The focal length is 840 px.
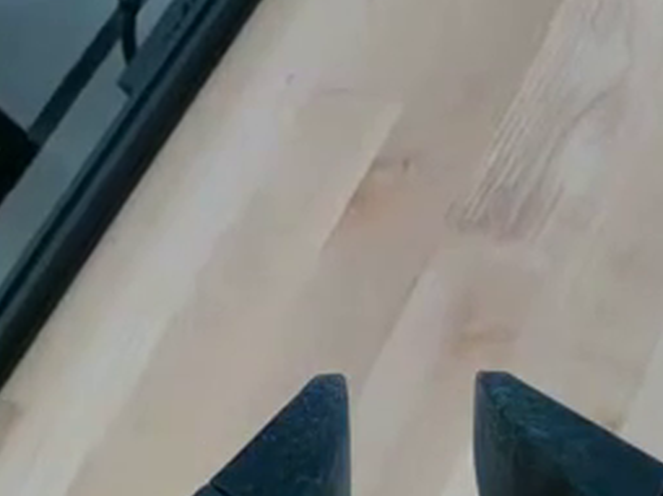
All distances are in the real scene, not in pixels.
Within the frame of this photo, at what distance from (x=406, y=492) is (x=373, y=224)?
117 mm

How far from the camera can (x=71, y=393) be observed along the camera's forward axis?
378 millimetres

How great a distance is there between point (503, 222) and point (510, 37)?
99mm

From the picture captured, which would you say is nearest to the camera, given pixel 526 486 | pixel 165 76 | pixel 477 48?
pixel 526 486

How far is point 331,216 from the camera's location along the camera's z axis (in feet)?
1.237

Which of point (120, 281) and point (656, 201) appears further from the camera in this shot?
point (120, 281)

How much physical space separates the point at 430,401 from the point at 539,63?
0.163 metres

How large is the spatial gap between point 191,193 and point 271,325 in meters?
0.090

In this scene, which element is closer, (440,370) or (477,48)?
(440,370)

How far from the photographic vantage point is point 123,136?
42.5 centimetres

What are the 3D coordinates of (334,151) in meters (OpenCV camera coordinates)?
(0.001, -0.045, 0.394)

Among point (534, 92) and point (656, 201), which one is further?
point (534, 92)

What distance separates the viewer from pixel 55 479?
1.179ft

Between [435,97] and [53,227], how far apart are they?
19.3 centimetres

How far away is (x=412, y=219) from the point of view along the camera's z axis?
0.362m

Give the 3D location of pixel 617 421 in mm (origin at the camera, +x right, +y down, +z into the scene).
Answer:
(100, 61, 293)

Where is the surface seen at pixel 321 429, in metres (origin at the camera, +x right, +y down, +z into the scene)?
(-0.001, 0.019, 0.086)

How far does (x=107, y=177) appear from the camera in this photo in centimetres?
41.7

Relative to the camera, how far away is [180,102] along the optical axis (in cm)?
43.8

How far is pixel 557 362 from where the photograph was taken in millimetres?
310

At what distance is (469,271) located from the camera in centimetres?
34.1

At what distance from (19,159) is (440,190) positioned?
67.37 inches

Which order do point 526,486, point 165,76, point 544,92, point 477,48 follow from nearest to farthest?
1. point 526,486
2. point 544,92
3. point 477,48
4. point 165,76
